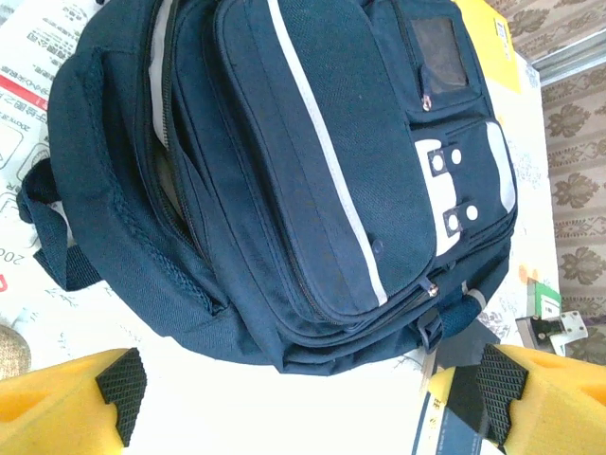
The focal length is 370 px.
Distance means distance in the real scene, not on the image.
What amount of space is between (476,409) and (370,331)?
0.387 feet

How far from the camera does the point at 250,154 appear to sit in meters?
0.215

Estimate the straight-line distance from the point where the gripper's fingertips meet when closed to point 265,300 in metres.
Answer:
0.125

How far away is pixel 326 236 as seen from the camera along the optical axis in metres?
0.239

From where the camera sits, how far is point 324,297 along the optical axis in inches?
9.21

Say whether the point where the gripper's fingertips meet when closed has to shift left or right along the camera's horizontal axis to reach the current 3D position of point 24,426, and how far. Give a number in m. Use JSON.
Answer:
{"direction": "left", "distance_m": 0.047}

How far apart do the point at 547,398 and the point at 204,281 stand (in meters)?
0.160

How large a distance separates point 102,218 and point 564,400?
0.592ft

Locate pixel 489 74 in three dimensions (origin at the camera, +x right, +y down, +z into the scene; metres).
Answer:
(0.271, -0.227, 0.541)

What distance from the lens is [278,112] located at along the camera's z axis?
228 millimetres

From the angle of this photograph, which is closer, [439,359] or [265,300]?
[265,300]

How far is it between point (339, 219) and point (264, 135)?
0.244 feet

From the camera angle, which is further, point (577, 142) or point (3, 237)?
point (577, 142)

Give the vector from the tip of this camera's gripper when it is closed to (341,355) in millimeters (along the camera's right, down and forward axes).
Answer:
(23, 55, 164)

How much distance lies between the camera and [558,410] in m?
0.066

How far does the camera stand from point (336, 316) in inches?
9.37

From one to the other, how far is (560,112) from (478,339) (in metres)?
0.534

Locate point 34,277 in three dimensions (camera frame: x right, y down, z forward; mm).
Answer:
(-149, 27, 200)

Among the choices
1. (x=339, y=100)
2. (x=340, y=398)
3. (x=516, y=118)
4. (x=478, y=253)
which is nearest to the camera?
(x=339, y=100)

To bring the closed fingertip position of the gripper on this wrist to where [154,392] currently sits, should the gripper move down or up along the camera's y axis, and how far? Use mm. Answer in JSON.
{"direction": "down", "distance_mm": 69}

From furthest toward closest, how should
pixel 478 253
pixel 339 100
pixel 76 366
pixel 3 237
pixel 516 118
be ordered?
pixel 516 118 → pixel 478 253 → pixel 339 100 → pixel 3 237 → pixel 76 366

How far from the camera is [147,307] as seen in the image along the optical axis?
19.0cm

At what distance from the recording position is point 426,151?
33.9 centimetres

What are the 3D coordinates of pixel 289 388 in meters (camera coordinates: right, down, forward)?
(-0.013, 0.126, 0.289)

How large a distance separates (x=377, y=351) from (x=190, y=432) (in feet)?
0.473

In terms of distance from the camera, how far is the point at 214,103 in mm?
210

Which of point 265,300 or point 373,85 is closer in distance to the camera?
point 265,300
